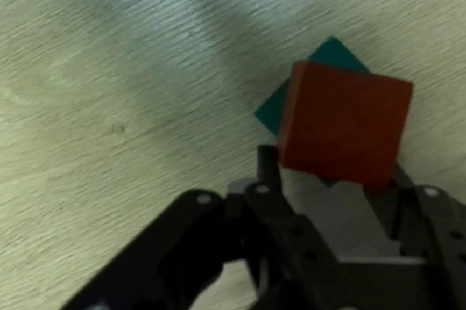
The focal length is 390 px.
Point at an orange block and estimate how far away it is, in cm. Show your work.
Location: (346, 106)
Opposite edges: (332, 179), (354, 72)
Apparent size = √((354 - 332)² + (179 - 72)²) = 109 px
Real size ≈ 4.3 cm
Distance from the camera = focal length · real size / apparent size = 390 · 4.3 / 109 = 15.4 cm
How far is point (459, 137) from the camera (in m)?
0.22
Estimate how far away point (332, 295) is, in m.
0.07
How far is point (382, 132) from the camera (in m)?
0.15
